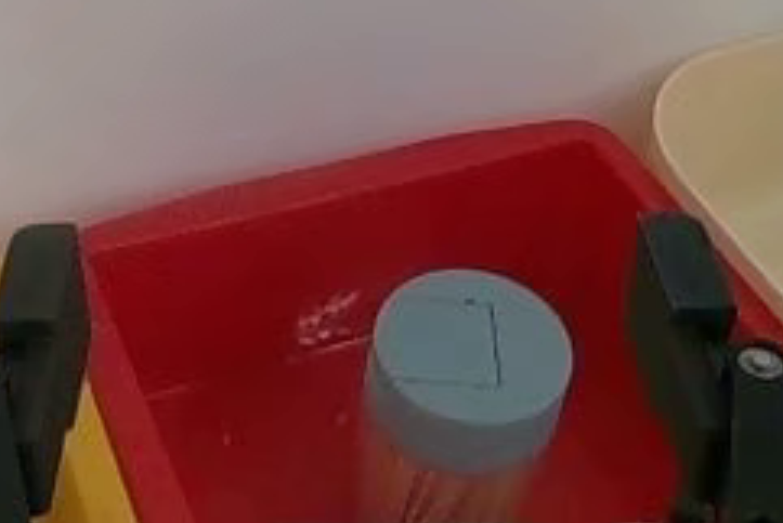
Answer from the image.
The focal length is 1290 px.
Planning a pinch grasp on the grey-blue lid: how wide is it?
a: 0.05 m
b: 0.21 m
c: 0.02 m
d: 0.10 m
a
